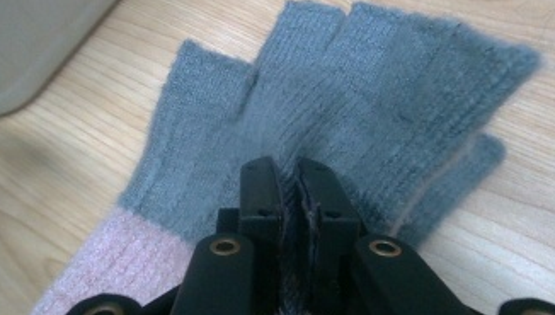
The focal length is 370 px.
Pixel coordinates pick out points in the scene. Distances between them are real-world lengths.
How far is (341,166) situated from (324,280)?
34mm

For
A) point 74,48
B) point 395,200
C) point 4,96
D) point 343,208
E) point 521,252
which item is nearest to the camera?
point 343,208

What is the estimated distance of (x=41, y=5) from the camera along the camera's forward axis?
0.553ft

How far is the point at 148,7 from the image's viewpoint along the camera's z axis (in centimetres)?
21.1

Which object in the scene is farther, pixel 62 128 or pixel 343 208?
pixel 62 128

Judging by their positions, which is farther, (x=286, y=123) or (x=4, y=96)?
(x=4, y=96)

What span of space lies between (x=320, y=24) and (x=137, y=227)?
0.264 feet

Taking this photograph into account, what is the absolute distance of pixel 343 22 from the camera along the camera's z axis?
0.377 feet

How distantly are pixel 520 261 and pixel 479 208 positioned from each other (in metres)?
0.023

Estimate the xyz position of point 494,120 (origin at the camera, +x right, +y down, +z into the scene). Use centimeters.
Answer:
(9.2, -1.6, 16.7)

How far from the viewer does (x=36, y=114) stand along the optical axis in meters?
0.186

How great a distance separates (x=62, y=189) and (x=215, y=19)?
0.119 m

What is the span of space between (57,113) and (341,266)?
176 mm

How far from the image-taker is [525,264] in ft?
0.464

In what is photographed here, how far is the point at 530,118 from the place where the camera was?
0.544ft

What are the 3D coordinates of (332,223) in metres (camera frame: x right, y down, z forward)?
(0.010, 0.013, 0.071)

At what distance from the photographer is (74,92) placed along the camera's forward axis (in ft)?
0.624

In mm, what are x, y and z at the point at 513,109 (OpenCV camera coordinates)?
(101, -20, 168)

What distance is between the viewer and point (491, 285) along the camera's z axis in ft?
0.457

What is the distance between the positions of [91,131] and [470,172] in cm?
17.0

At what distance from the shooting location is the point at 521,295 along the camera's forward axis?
137 millimetres

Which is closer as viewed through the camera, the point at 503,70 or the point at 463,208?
the point at 503,70

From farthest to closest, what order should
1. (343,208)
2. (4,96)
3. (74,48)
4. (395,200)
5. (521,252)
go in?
1. (74,48)
2. (4,96)
3. (521,252)
4. (395,200)
5. (343,208)
